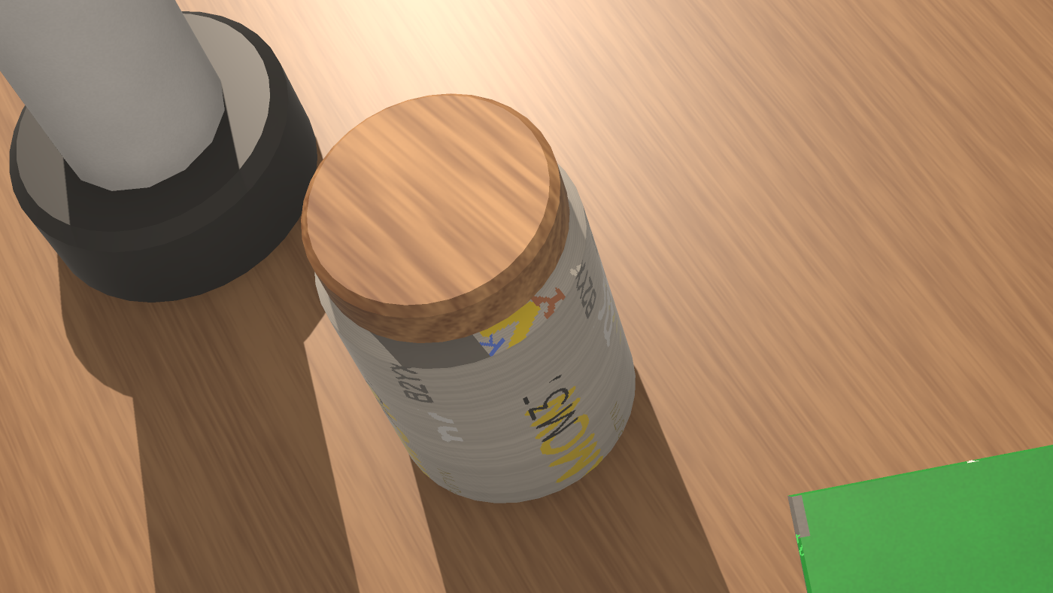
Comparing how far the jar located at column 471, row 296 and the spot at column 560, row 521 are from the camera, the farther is the spot at column 560, row 521.
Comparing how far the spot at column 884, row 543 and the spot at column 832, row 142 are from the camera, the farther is the spot at column 832, row 142.
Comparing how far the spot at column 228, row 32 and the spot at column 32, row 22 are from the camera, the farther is the spot at column 228, row 32.
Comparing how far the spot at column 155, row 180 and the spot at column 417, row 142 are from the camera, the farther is the spot at column 155, row 180.
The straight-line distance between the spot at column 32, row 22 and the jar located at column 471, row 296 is 136 mm.
